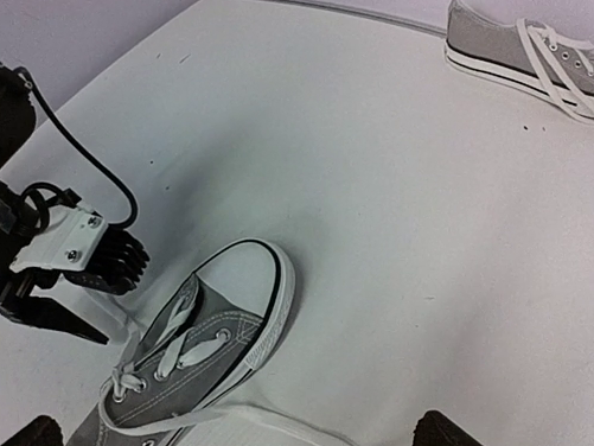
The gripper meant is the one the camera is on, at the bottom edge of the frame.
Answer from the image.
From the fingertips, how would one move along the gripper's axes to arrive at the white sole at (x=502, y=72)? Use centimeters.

Right by 28.5 centimeters, up by 8.5 centimeters and forward by 33.7 centimeters.

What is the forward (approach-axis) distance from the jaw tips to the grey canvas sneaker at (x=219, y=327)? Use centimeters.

15.0 centimeters.

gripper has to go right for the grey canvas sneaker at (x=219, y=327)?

No.

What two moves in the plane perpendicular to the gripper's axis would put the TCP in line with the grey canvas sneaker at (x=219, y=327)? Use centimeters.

Left by 1.5 centimeters and down by 8.7 centimeters.

